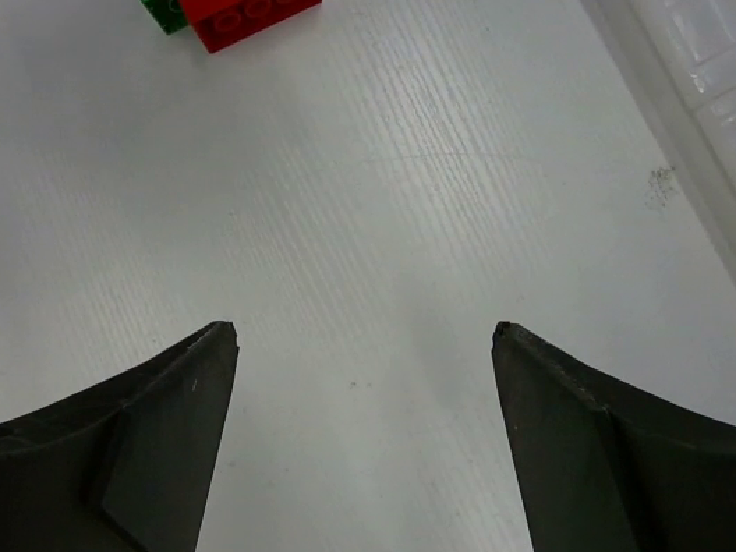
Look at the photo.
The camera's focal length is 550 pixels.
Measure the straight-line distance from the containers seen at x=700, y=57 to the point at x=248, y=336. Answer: 0.234 meters.
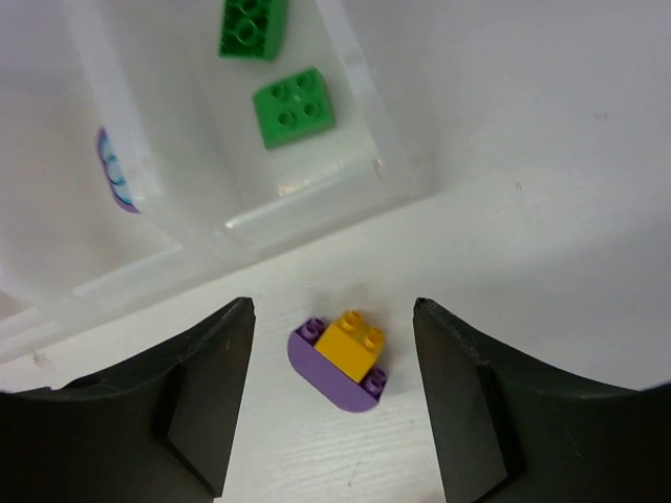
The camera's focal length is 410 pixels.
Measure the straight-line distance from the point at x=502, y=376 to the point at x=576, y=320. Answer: 0.185 meters.
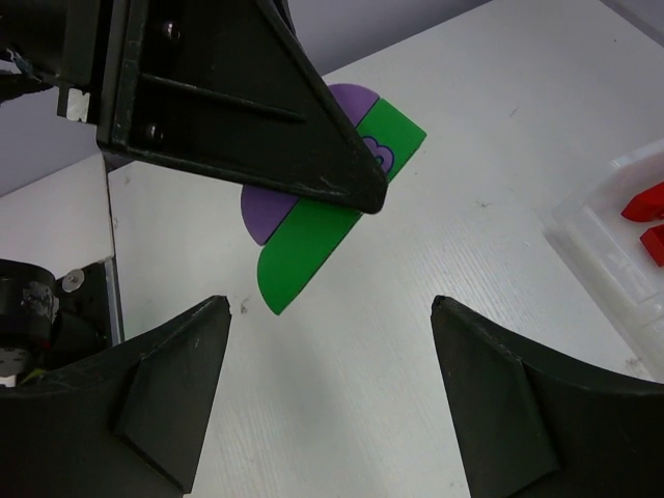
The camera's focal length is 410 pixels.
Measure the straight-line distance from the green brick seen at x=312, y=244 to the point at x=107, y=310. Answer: 0.403 meters.
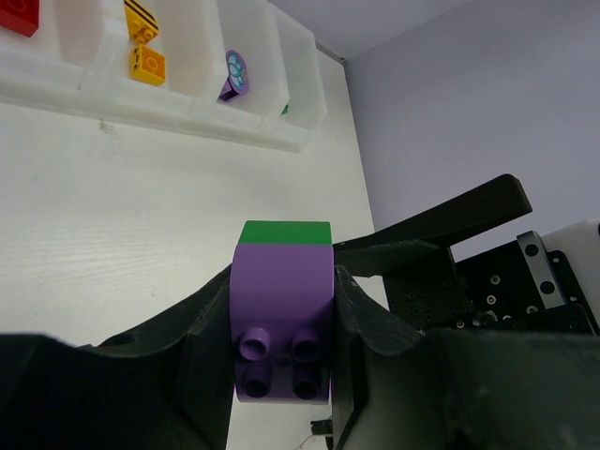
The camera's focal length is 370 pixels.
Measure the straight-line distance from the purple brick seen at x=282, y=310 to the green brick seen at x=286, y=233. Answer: 0.027 meters.
